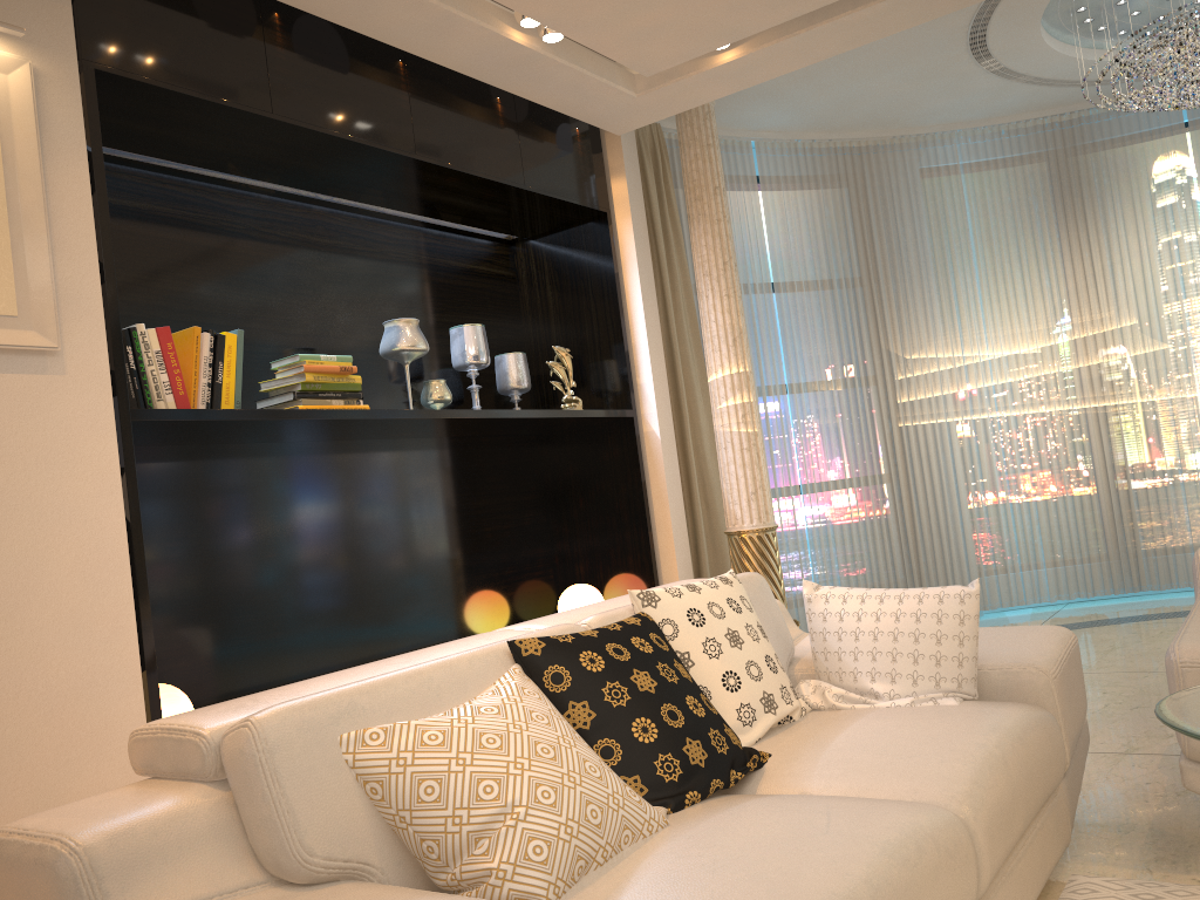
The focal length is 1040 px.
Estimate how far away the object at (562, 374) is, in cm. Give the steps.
Opposite edges: (555, 345), (570, 410)
Actual size ≈ 28.6 cm
Size in pixels = √((570 − 555)² + (410 − 345)²) = 67 px
Depth = focal length × actual size / size in pixels = 1040 × 28.6 / 67 = 443.9 cm
